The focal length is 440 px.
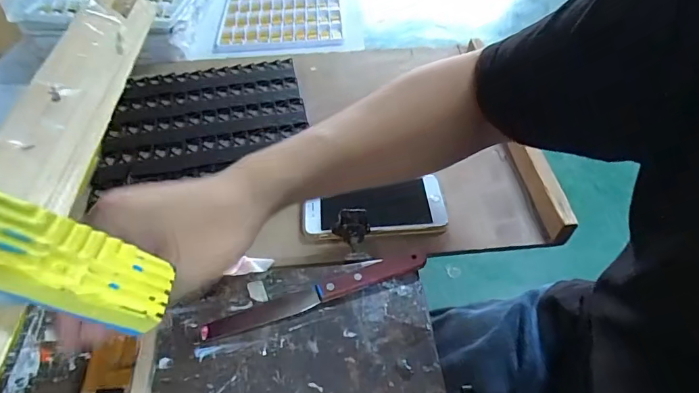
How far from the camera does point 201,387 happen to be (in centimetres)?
30.9

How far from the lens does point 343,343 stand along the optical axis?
1.087 ft

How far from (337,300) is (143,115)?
1.370 ft

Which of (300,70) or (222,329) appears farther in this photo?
(300,70)

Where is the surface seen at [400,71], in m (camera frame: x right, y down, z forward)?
(0.080, -0.195, 0.678)

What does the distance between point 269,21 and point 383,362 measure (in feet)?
2.153

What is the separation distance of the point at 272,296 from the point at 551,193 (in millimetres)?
310

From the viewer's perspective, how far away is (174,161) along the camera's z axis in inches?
21.54

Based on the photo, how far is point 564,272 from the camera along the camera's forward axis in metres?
0.509

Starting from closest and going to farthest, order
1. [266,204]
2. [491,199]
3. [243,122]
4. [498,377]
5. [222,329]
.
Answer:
[266,204] → [222,329] → [498,377] → [491,199] → [243,122]

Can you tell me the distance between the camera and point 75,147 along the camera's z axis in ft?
0.462

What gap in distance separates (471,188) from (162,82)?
47.5 centimetres

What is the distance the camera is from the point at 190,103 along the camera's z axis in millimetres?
620

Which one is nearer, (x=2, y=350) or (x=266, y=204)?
(x=2, y=350)

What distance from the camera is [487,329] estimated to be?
1.435 ft

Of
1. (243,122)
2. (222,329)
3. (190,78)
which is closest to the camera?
(222,329)

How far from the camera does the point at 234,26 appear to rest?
777mm

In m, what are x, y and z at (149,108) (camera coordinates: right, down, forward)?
(-0.277, -0.122, 0.612)

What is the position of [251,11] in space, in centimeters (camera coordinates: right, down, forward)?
(-18.2, -34.3, 81.3)

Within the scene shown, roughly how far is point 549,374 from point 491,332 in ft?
0.208

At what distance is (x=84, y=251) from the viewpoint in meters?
0.114

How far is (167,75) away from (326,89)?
0.245m

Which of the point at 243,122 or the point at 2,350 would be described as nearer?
the point at 2,350
